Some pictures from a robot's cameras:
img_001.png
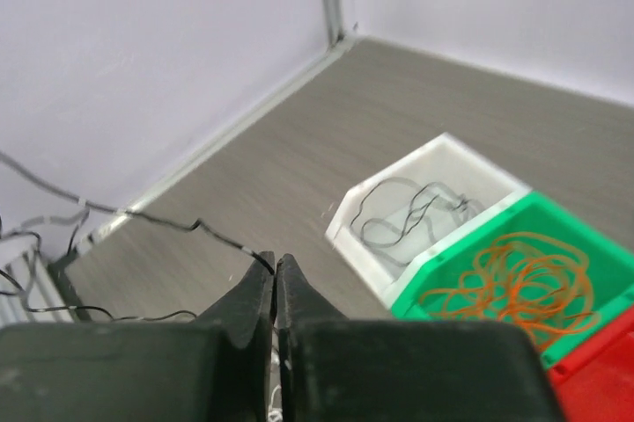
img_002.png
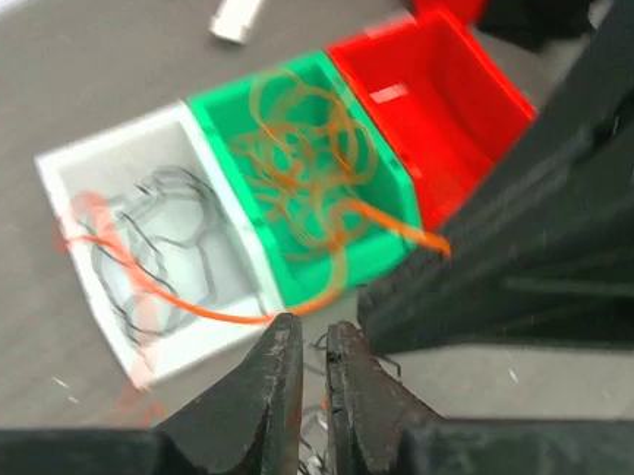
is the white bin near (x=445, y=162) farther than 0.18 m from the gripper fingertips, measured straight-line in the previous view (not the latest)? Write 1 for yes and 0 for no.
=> 1
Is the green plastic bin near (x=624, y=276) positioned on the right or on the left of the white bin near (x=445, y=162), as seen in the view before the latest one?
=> Right.
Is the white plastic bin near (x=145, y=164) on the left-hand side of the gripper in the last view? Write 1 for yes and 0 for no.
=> 1
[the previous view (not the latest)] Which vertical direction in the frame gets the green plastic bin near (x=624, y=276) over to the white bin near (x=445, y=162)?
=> Up.
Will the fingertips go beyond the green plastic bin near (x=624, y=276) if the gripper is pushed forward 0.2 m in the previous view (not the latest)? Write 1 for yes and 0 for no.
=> 1
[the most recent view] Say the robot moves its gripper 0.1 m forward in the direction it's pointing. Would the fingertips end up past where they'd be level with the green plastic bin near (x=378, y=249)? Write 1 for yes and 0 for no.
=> 0
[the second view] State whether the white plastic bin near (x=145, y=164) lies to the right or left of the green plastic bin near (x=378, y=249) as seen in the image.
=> Left.
